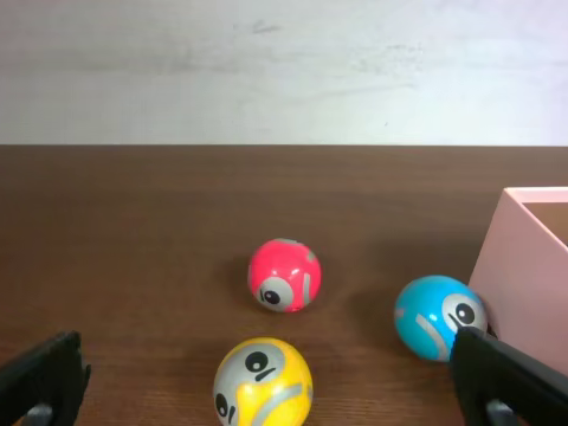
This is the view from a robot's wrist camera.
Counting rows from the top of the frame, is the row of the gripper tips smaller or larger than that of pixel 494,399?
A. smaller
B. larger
A
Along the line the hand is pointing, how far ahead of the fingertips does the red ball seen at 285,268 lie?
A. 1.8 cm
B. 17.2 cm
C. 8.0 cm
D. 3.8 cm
B
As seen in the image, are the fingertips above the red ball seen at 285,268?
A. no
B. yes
A
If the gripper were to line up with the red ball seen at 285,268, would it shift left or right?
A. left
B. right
B
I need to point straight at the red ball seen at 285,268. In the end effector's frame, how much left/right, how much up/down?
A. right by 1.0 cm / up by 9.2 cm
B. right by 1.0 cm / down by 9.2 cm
B
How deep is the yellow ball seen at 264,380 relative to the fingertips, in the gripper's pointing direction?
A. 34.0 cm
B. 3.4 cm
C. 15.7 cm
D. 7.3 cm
D
